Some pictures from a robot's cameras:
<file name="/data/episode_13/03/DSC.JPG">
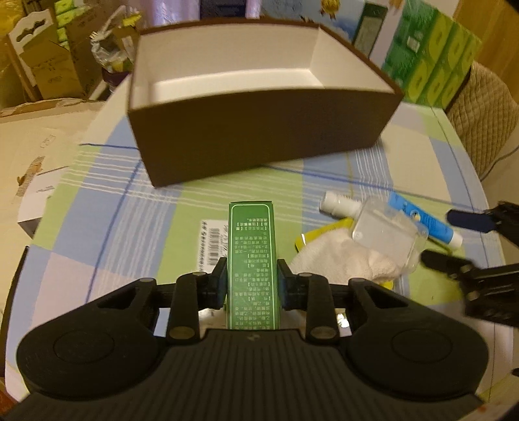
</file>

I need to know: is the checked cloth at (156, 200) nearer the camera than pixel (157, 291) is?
No
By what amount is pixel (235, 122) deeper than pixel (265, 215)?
2.8 in
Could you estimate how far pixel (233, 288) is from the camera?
4.9 in
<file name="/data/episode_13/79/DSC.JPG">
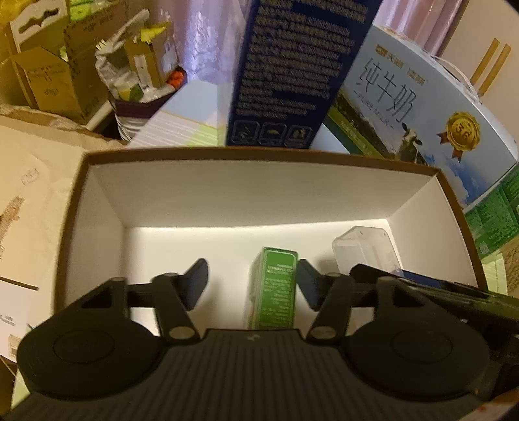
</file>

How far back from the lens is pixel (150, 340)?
2.2 in
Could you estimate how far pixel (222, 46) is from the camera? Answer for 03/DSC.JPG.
13.0 in
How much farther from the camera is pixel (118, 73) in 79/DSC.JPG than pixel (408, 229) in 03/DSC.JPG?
12.4 in
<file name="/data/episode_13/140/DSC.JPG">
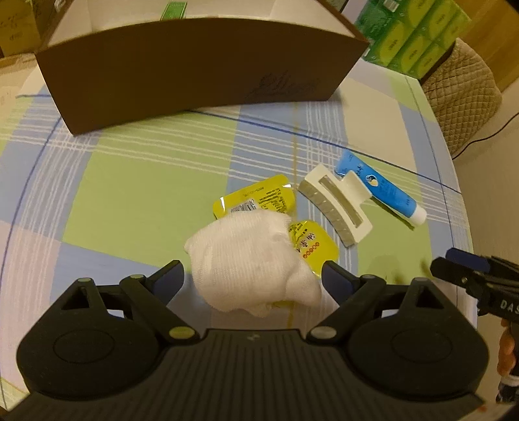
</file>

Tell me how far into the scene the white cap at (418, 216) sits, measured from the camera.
9.0 in
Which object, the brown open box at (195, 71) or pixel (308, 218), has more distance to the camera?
Pixel (308, 218)
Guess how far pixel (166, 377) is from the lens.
1.7 in
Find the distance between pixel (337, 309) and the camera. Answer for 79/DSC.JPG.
3.0 in
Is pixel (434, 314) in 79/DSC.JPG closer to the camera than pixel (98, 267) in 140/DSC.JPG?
Yes
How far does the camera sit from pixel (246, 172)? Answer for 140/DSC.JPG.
8.8 in
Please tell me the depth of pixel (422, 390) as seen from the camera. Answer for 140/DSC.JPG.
1.4 in
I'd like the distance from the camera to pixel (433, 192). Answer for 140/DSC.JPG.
10.6 in
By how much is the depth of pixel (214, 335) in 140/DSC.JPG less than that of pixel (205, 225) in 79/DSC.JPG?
6.3 in
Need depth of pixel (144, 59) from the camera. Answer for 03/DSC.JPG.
11.7 in
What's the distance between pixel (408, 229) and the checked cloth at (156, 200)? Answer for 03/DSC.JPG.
11.0 in
